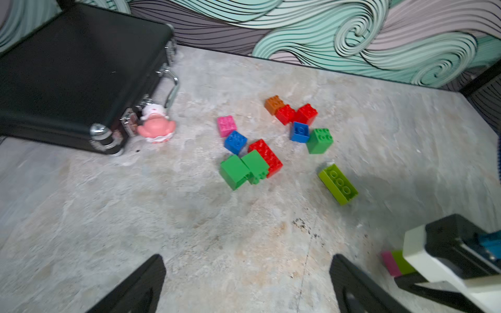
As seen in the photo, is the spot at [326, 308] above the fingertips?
No.
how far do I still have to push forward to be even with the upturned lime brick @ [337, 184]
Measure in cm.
19.6 cm in the pointing direction.
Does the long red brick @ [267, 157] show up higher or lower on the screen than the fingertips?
In the photo, the long red brick @ [267, 157] appears higher than the fingertips.
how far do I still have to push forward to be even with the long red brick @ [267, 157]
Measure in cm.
21.7 cm in the pointing direction.
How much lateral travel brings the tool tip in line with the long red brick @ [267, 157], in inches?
It comes to 1.4 in right.
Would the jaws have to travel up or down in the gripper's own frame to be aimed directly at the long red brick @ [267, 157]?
Move the gripper down.
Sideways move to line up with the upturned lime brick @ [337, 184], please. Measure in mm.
It comes to 159 mm right.
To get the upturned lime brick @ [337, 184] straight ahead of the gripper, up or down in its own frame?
The gripper should go down.
